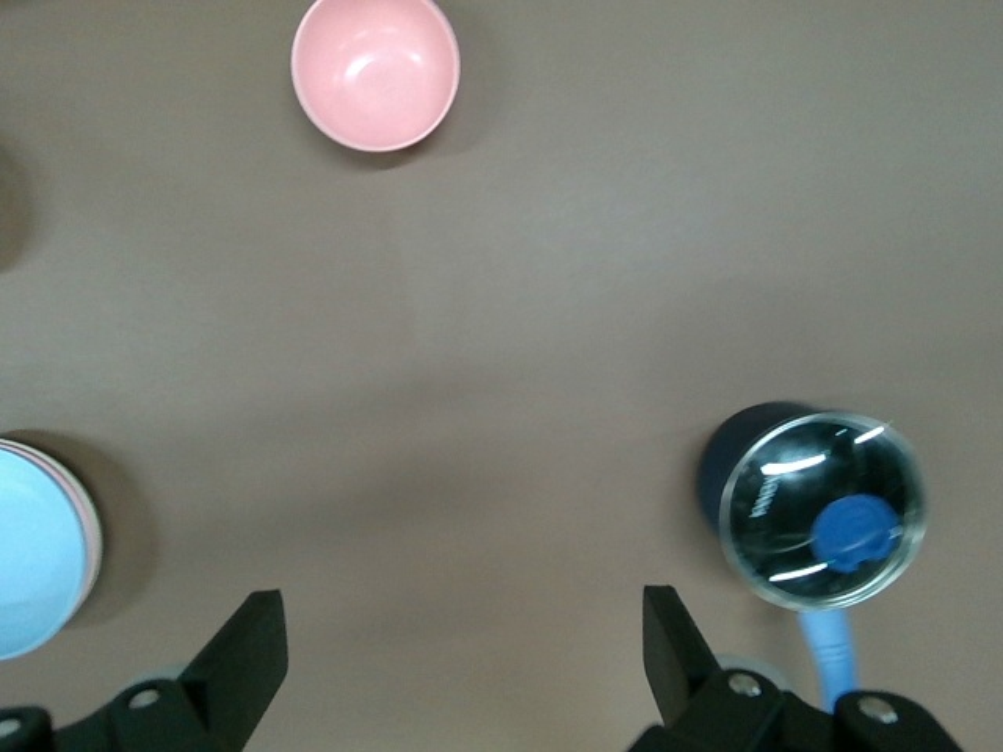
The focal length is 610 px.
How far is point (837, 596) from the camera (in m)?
0.517
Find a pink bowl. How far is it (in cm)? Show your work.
Pixel: (373, 61)
Edge pixels: (292, 75), (458, 75)
Size in the image = 458 - 292 = 166 px
Real size: about 13.9 cm
Depth = focal length * real size / size in the image = 610 * 13.9 / 166 = 51.1 cm
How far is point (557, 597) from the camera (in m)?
0.611
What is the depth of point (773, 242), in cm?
56.8
